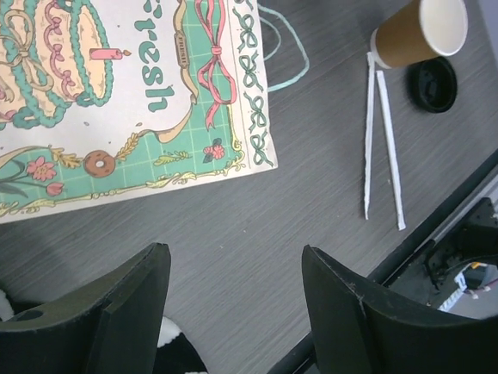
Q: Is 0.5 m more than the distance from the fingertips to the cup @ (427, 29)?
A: Yes
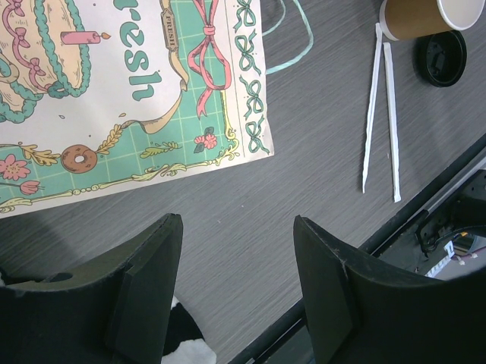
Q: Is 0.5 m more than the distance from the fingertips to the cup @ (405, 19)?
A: Yes
